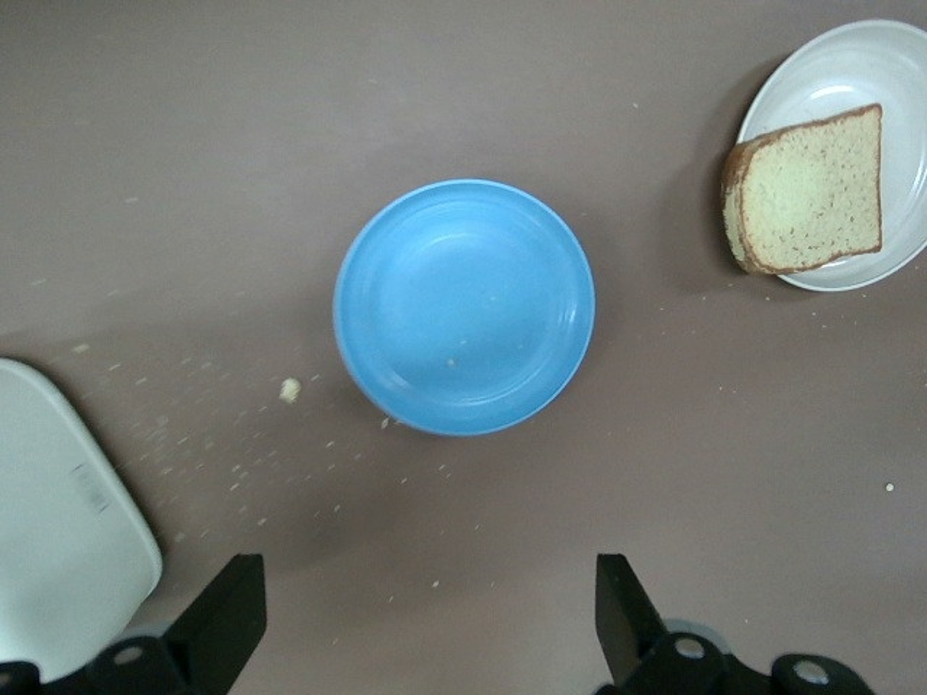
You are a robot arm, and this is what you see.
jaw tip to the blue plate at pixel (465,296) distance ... 29.5 cm
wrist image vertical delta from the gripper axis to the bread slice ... 16.4 cm up
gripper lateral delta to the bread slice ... 25.8 cm right
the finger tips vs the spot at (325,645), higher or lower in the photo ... higher
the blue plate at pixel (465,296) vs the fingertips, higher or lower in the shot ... higher
